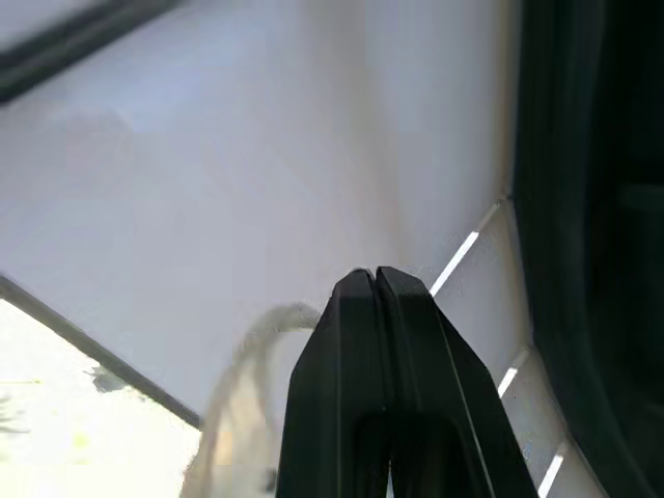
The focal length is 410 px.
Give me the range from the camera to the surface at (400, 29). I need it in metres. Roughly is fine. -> 0.79 metres
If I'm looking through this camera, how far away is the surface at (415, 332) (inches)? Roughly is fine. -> 3 inches
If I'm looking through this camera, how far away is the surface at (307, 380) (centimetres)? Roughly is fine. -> 7 centimetres
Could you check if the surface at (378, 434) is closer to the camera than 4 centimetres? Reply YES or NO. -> NO
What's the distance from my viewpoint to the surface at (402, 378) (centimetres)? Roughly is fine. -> 6 centimetres
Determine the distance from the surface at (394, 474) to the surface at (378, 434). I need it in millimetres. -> 7 millimetres
